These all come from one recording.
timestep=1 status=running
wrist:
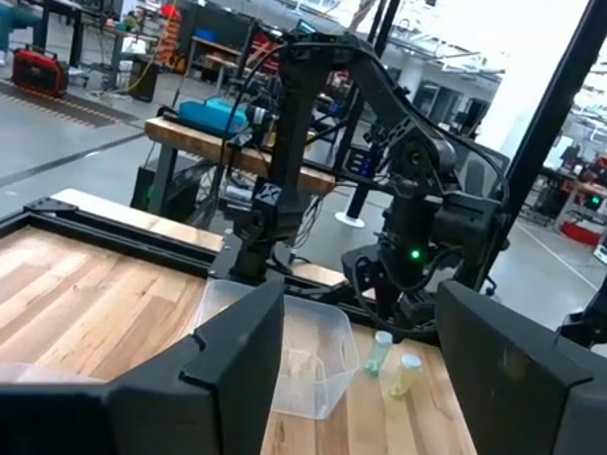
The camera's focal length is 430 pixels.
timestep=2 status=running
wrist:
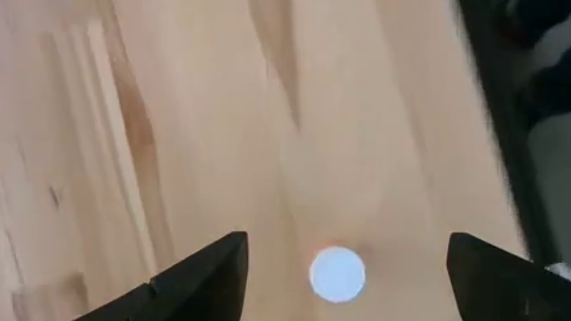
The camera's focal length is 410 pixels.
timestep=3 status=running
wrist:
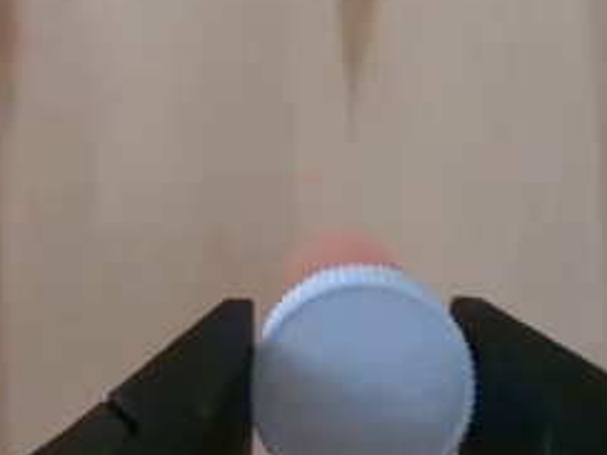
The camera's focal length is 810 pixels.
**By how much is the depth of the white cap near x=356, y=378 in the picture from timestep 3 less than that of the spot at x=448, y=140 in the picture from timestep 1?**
46.7 centimetres.

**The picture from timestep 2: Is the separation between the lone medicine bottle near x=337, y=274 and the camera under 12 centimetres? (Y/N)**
N.

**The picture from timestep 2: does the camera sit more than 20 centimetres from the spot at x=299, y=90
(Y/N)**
Y.

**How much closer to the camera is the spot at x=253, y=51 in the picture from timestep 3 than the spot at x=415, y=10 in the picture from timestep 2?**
7.1 centimetres.

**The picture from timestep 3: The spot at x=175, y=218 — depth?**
Approximately 21.4 centimetres.

